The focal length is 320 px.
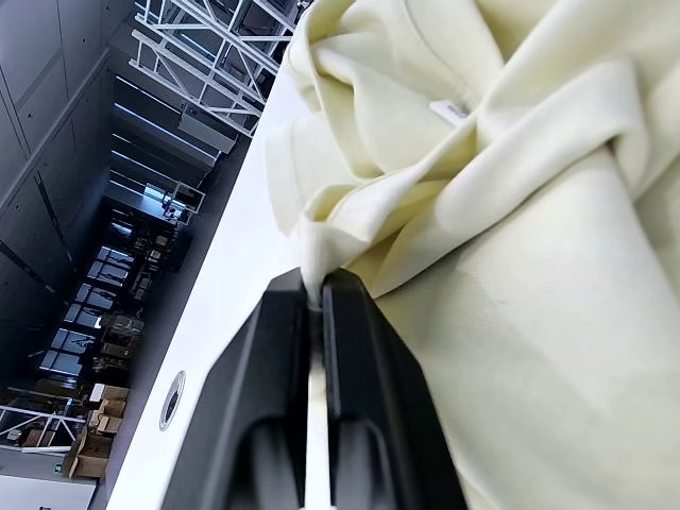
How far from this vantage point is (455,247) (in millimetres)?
94

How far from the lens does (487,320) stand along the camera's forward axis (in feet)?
0.29

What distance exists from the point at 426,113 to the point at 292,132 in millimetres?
58

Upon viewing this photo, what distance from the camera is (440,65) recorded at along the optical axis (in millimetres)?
114

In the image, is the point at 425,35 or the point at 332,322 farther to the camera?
the point at 425,35

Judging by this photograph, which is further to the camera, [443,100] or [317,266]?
[443,100]

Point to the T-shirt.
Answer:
[478,213]

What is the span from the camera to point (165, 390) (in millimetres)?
413

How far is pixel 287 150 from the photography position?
14.3 cm

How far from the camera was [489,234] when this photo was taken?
87 mm

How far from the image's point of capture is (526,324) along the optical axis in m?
0.08

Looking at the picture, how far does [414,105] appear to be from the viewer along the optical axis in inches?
4.52

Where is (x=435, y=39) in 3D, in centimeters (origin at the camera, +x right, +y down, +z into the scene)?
(3.4, -8.0, 11.2)

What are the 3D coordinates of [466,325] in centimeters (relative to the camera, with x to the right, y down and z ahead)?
(3.7, 1.6, 9.2)

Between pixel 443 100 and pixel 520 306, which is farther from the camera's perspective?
pixel 443 100

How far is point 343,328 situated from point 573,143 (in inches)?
2.56

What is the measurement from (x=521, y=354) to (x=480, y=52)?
9.6cm

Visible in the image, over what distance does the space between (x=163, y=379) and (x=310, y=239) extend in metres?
0.46
